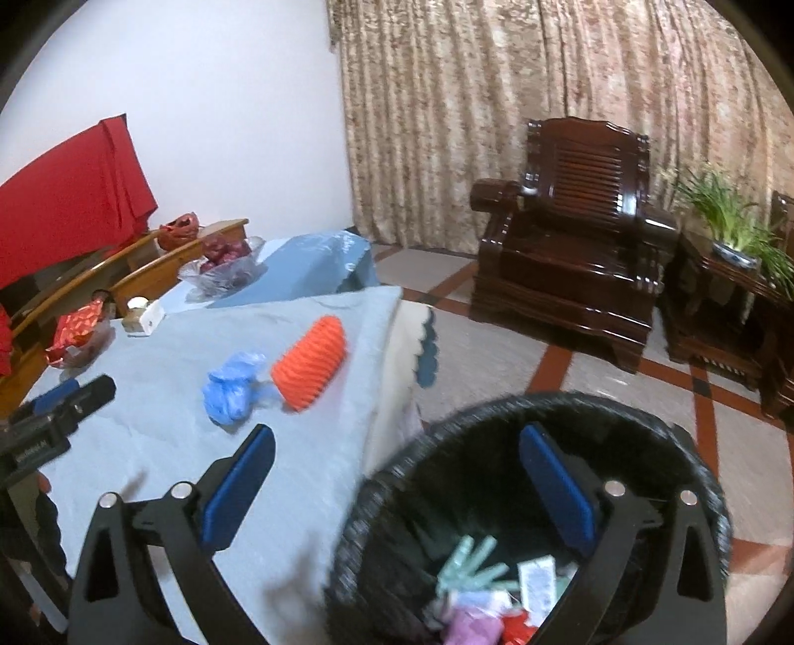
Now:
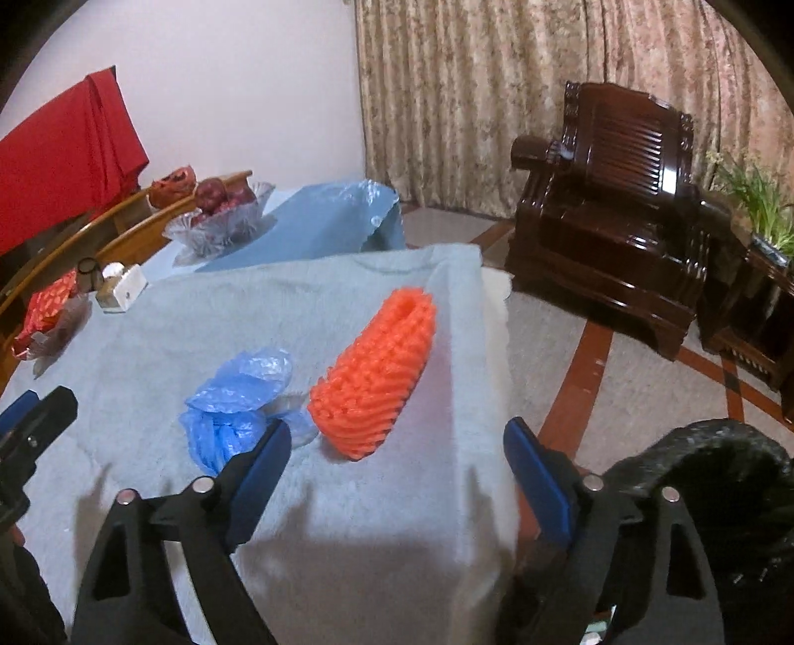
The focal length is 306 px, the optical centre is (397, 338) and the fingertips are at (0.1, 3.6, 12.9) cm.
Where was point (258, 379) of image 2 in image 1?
[248, 364]
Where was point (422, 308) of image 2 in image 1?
[331, 325]
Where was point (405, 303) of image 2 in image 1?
[324, 323]
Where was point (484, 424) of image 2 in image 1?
[367, 389]
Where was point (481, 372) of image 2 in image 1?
[371, 363]
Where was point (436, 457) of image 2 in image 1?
[335, 404]
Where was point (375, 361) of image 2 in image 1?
[303, 351]
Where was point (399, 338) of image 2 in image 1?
[316, 340]
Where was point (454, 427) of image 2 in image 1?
[345, 387]
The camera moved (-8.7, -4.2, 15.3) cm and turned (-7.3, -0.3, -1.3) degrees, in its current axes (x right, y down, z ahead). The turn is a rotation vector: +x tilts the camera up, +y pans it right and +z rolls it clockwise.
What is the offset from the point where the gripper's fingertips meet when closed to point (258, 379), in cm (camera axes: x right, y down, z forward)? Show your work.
In image 1: (248, 364)
Lens distortion: small
Without the rotation = (248, 364) rotated by (7.3, 0.3, 1.3) degrees = (250, 322)
Disparity in y = 322 − 379 = -57 px
Pixels from centre = 322 − 338 = -16 px
Depth = (focal length × move down − pixels from centre × move ahead) ÷ disparity = (306 × (-4.2) − (-16) × 15.3) ÷ (-57) = (-1285.2 − (-244.8)) ÷ (-57) = -1040.4 ÷ (-57) = 18.3 cm
Right of the camera ≈ -9.0 cm
Down from the camera ≈ 2.7 cm
From the fingertips = (right, down, depth) − fingertips = (-9.0, 2.7, 18.3) − (0.1, 3.6, 12.9) = (-9.1, -0.9, 5.4) cm
Between the fingers? no
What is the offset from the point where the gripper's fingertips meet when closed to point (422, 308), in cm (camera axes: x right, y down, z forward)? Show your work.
In image 1: (331, 325)
Lens distortion: small
Without the rotation = (331, 325) rotated by (7.3, 0.3, 1.3) degrees = (333, 284)
Disparity in x = 333 − 422 = -89 px
Pixels from centre = 333 − 397 = -64 px
Depth = (focal length × move right − pixels from centre × move ahead) ÷ disparity = (306 × (-8.7) − (-64) × 15.3) ÷ (-89) = (-2662.2 − (-979.2)) ÷ (-89) = -1683 ÷ (-89) = 18.9 cm
Right of the camera = (x − centre x) × depth ÷ focal length = (422 − 397) × 18.9 ÷ 306 = 1.5 cm
Down from the camera = (y − centre y) × depth ÷ focal length = (308 − 338) × 18.9 ÷ 306 = -1.9 cm
From the fingertips = (right, down, depth) − fingertips = (1.5, -1.9, 18.9) − (0.1, 3.6, 12.9) = (1.4, -5.5, 6.0) cm
Between the fingers? no
